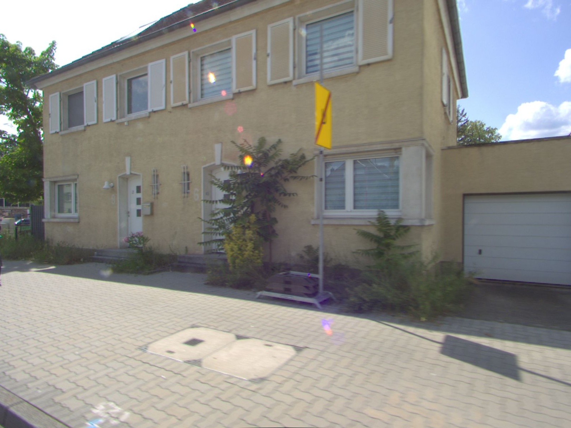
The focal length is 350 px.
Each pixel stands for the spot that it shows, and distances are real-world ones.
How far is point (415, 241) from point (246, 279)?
124 inches

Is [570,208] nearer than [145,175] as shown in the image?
Yes

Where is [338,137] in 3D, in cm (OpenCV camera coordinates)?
(109, -151, 722)

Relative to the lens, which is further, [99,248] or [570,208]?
[99,248]

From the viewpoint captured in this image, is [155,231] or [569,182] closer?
[569,182]

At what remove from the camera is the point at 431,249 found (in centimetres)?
742

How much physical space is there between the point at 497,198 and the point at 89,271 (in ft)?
33.2

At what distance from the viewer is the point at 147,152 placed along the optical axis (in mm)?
10087

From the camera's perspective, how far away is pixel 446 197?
9042mm

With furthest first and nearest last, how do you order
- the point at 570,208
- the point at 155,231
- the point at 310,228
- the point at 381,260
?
1. the point at 155,231
2. the point at 570,208
3. the point at 310,228
4. the point at 381,260

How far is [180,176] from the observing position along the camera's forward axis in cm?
947

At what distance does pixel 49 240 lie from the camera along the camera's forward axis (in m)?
12.4

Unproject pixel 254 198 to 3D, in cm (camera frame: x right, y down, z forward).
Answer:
(-67, -32, 755)

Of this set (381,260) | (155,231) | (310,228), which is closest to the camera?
(381,260)

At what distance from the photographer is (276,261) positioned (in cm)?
795

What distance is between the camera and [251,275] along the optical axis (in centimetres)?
678

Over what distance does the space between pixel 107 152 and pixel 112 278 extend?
4.96m

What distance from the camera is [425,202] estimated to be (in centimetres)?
666

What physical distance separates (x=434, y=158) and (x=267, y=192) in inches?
147

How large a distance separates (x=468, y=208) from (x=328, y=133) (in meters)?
5.51

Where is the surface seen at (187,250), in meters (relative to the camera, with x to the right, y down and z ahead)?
(-2.61, 0.93, 9.28)

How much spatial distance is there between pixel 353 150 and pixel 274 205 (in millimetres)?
2146

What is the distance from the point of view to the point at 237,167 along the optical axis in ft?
26.9
